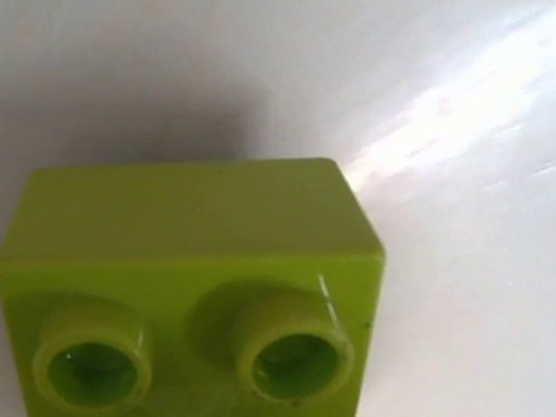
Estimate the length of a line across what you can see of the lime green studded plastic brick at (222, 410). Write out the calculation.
Actual span ~ 3.1 cm
Endpoints: (28, 410), (354, 410)
Span in the image = 354 - 28 = 326 px
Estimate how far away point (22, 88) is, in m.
0.065
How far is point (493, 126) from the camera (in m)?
0.073
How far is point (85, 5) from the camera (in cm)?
6.1
